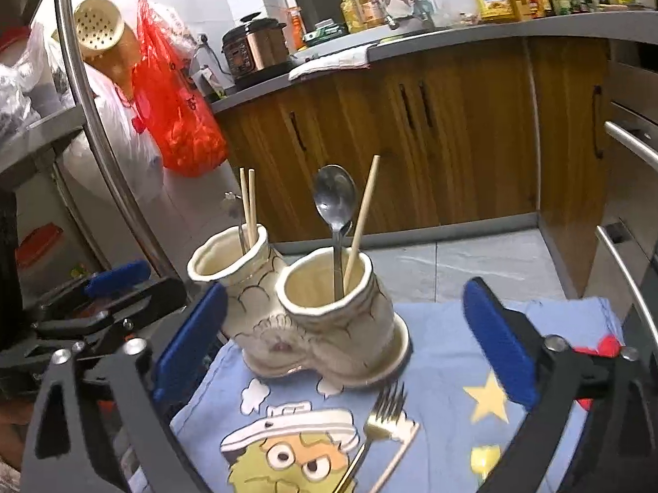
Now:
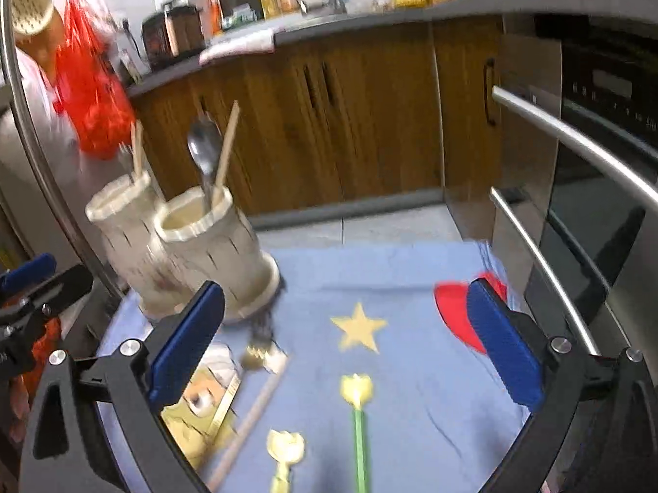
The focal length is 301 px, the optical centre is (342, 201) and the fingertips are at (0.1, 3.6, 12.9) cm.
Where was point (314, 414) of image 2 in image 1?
[442, 487]
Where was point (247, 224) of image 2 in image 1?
[383, 290]
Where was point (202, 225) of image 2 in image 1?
[342, 301]
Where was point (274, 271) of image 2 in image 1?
[405, 336]
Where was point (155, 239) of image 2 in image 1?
[278, 308]
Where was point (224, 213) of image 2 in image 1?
[364, 285]
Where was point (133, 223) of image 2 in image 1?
[246, 284]
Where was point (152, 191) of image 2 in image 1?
[270, 249]
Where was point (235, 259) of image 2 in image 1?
[371, 330]
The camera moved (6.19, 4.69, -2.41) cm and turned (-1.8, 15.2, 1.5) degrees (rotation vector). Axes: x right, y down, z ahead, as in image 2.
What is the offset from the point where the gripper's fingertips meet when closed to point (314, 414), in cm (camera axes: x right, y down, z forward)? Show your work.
In image 1: (442, 487)
Lens distortion: too large to triangulate
Depth ≈ 18.7 cm
Right of the camera ≈ -2.1 cm
Down from the camera ≈ 16.3 cm
Offset = (right, down, depth) − fingertips = (-2.1, 16.3, 18.7) − (0.1, 3.6, 12.9) = (-2.2, 12.7, 5.8) cm
Between the fingers? no
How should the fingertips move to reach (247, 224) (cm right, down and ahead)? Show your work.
In image 1: (383, 290)
Lens distortion: too large to triangulate
Depth ≈ 27.4 cm
Right of the camera ≈ -9.0 cm
Down from the camera ≈ 2.1 cm
Offset = (right, down, depth) − fingertips = (-9.0, 2.1, 27.4) − (0.1, 3.6, 12.9) = (-9.1, -1.5, 14.5) cm
Between the fingers? no
